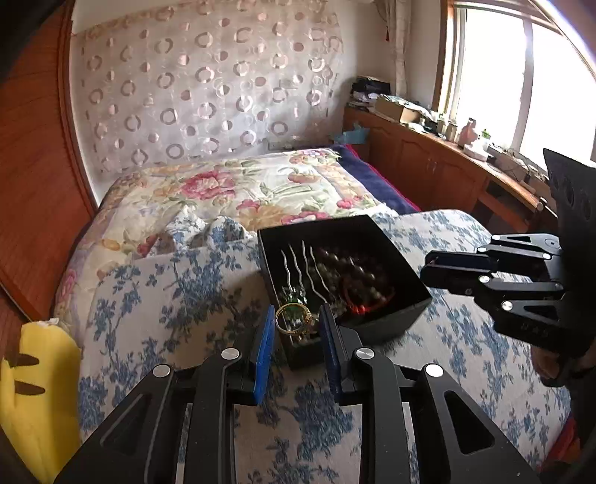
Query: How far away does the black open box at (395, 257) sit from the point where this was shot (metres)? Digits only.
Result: 0.215
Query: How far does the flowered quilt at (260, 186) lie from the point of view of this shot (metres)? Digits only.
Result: 1.005
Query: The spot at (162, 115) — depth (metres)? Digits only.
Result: 1.368
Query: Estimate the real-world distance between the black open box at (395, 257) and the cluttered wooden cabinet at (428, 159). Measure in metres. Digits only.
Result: 1.446
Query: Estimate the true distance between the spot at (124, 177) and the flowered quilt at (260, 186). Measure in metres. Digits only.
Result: 0.838
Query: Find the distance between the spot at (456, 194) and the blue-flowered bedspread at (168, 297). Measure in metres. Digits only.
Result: 1.512
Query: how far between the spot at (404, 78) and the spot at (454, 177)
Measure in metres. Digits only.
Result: 1.156
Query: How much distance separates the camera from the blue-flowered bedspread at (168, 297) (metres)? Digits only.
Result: 0.224
